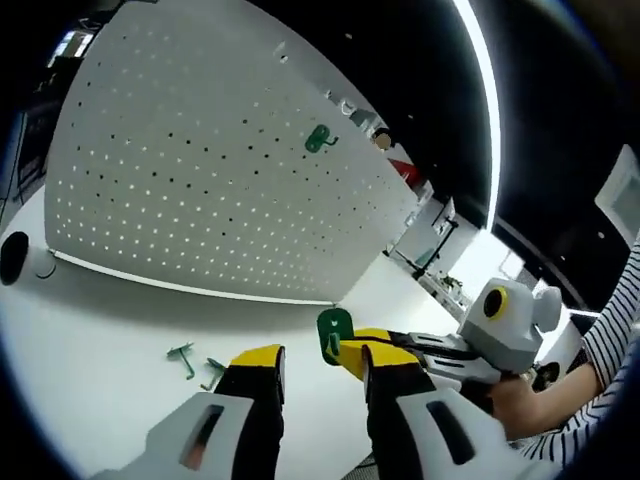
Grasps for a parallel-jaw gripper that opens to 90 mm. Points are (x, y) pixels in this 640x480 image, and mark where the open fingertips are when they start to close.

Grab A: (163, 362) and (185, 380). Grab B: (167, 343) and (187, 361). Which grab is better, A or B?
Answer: B

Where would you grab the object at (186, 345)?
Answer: [[165, 342], [196, 358]]

